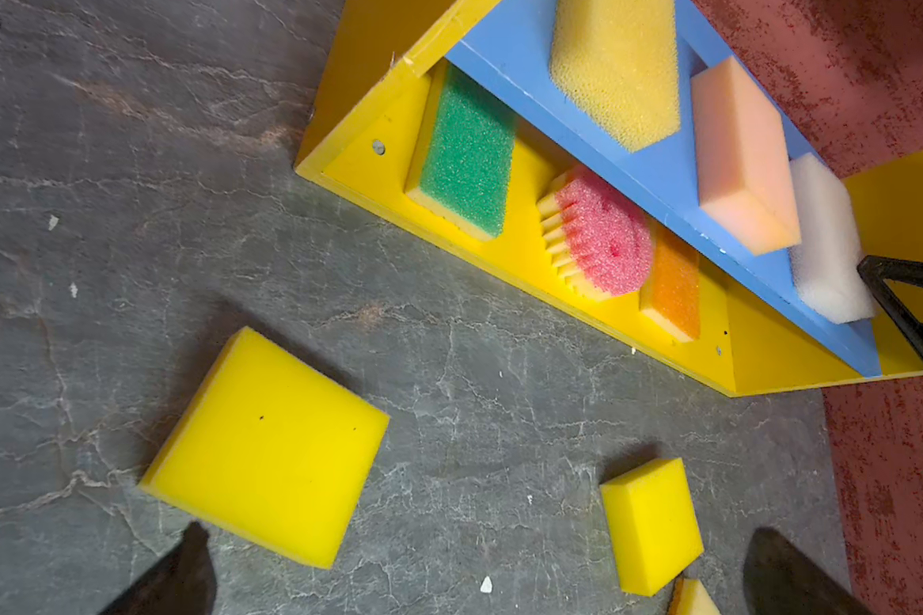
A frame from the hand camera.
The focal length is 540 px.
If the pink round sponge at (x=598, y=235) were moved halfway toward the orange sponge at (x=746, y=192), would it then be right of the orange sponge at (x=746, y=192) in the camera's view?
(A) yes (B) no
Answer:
(B) no
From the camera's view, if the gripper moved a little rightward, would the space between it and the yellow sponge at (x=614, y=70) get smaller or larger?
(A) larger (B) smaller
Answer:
(B) smaller
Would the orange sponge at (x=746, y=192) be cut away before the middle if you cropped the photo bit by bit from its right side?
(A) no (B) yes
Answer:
(B) yes
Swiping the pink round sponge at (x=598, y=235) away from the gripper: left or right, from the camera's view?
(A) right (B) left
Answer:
(A) right
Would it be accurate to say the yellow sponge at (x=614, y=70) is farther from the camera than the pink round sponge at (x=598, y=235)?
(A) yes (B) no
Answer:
(B) no
